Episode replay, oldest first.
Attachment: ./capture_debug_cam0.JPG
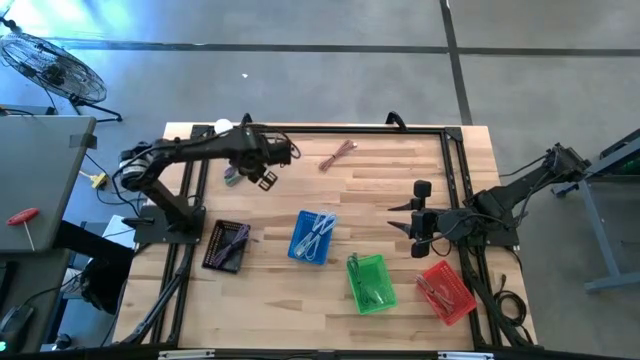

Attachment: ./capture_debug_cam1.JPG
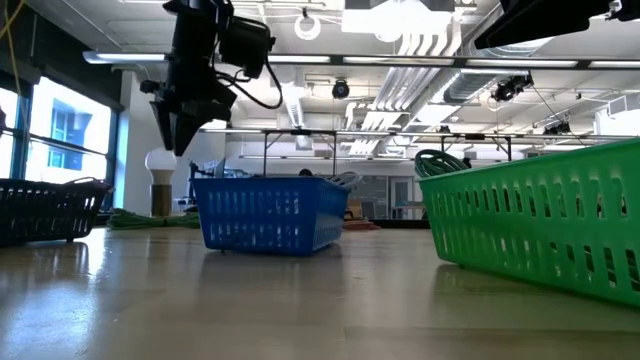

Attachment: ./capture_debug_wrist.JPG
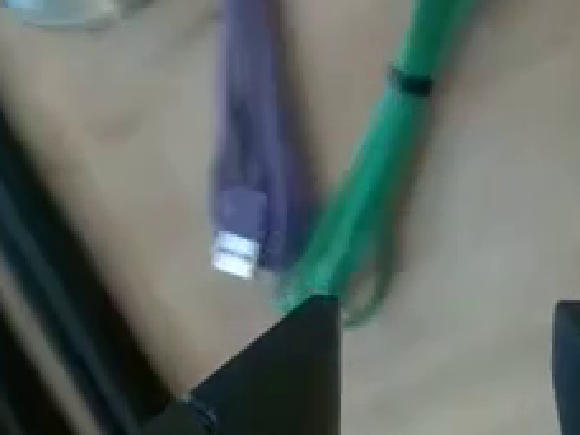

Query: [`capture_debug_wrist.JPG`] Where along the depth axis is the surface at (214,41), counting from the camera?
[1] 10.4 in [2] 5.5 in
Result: 1
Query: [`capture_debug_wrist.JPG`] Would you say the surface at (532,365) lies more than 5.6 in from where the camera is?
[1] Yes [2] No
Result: 1
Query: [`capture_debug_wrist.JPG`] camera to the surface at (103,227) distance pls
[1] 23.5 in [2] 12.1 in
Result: 2
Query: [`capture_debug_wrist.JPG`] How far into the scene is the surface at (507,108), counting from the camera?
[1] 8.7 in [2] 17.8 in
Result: 1
